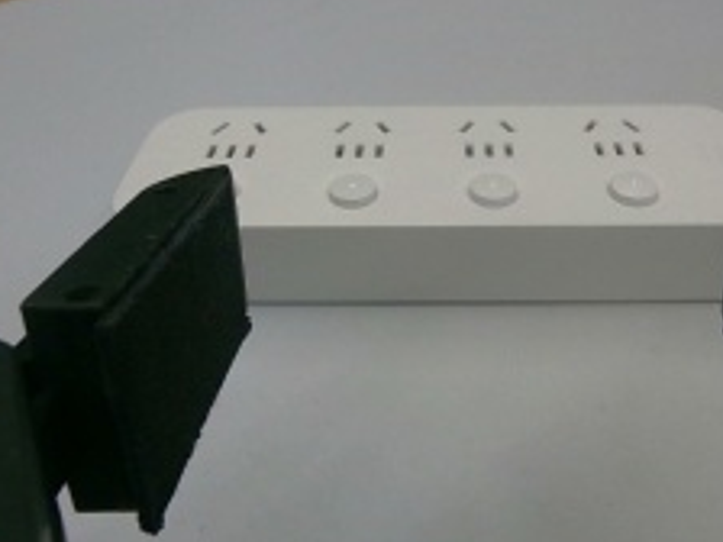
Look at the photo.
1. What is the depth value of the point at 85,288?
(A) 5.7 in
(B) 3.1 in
(B)
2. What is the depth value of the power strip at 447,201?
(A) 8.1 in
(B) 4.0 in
(A)
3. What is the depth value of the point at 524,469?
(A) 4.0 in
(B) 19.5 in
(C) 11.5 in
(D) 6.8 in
(D)
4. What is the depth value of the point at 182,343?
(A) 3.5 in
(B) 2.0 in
(A)
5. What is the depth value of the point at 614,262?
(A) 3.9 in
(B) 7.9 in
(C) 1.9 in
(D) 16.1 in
(B)
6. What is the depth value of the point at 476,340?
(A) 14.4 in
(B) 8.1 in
(B)
